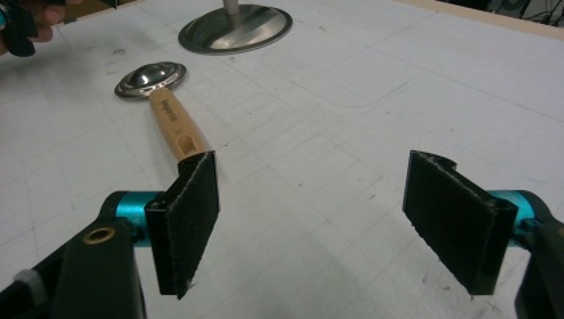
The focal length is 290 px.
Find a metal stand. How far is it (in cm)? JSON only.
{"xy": [237, 28], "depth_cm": 35.1}
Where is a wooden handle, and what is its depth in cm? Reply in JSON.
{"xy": [177, 125], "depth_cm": 20.1}
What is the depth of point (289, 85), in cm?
26.5
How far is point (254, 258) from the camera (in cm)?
15.1
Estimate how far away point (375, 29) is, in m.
0.330
